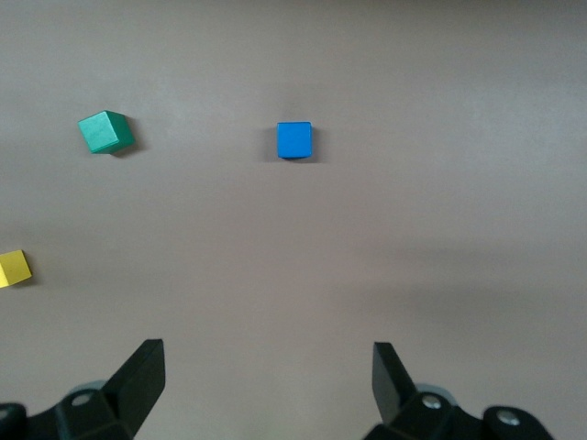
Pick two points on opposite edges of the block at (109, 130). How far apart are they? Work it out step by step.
Physical size ≈ 6.4 cm
Edge pixels: (86, 140), (127, 124)
Apparent size = √((127 - 86)² + (140 - 124)²) = 44 px
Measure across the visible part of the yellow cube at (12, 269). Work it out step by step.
Physical size ≈ 5.0 cm
Edge pixels: (8, 253), (16, 282)
Apparent size = √((16 - 8)² + (282 - 253)²) = 30 px
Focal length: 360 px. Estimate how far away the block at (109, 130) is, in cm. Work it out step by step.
Depth = focal length × physical size / apparent size = 360 × 6.4 / 44 = 52.4 cm
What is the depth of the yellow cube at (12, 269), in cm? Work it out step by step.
Depth = focal length × physical size / apparent size = 360 × 5.0 / 30 = 60.0 cm
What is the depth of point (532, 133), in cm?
54.9
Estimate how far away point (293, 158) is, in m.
0.55
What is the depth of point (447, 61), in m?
0.54
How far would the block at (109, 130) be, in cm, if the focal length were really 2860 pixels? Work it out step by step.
Depth = focal length × physical size / apparent size = 2860 × 6.4 / 44 = 416.0 cm
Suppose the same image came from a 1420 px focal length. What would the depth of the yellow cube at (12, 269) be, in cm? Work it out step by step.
Depth = focal length × physical size / apparent size = 1420 × 5.0 / 30 = 236.7 cm
